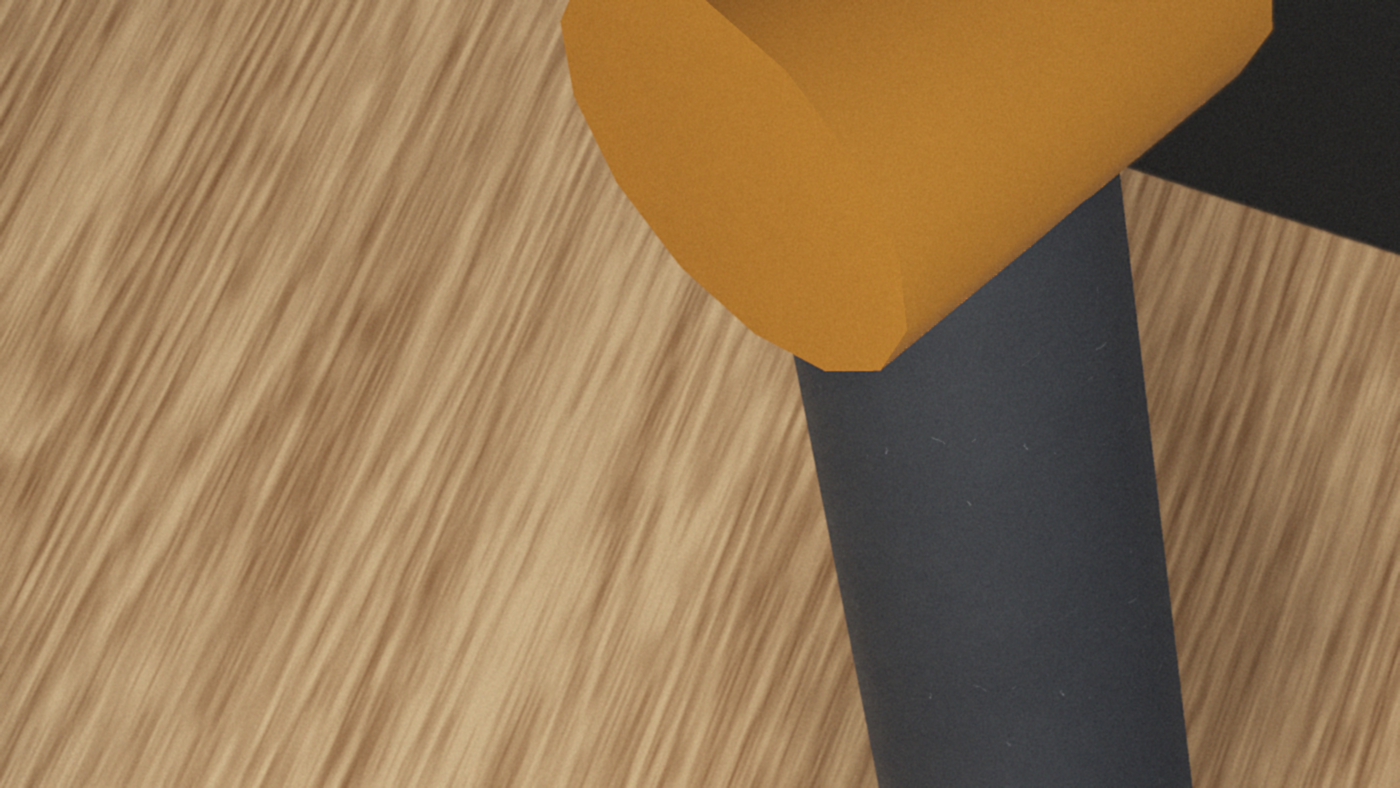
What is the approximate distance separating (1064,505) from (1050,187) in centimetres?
9.9

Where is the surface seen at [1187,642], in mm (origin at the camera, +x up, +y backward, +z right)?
(-71, -1357, 138)

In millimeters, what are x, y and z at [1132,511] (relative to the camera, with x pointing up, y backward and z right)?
(-24, -965, 87)

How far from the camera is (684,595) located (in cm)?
135.8

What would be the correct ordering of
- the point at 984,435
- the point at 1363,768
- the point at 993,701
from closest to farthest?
the point at 984,435, the point at 993,701, the point at 1363,768

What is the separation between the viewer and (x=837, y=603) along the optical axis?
1358mm

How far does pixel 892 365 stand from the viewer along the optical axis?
913mm

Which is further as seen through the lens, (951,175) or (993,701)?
(993,701)

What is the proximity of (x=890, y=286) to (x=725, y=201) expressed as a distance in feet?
0.15

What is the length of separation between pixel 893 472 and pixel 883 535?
2.3 cm

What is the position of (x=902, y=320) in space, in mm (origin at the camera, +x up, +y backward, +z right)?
(13, -856, 36)

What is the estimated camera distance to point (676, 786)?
4.352ft

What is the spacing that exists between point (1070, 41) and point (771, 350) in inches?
21.63

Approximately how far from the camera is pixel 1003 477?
3.066 feet

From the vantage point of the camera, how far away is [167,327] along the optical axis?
1.40 metres

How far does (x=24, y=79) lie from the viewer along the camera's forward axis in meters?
1.44

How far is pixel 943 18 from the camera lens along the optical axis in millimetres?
844

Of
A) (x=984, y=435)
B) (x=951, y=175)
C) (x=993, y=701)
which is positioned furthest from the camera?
(x=993, y=701)

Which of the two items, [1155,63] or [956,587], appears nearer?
[1155,63]

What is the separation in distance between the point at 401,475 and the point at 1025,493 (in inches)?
18.09

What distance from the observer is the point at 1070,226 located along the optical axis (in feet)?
2.94

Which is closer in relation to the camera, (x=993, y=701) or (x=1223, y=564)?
(x=993, y=701)

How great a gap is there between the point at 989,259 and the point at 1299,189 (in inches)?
67.36
